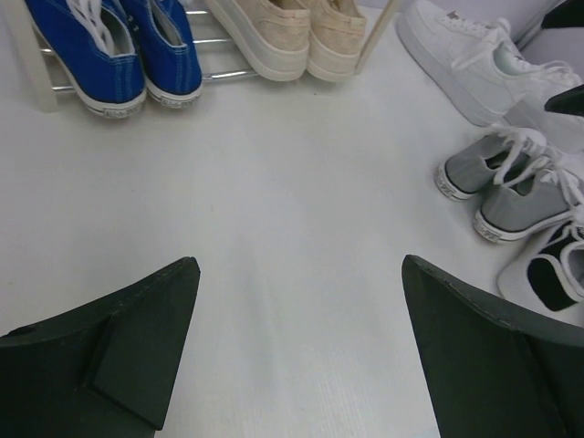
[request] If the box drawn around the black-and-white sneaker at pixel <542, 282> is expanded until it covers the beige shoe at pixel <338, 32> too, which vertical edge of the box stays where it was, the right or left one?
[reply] Right.
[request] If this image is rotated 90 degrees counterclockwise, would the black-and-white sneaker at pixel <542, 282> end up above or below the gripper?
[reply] Above.
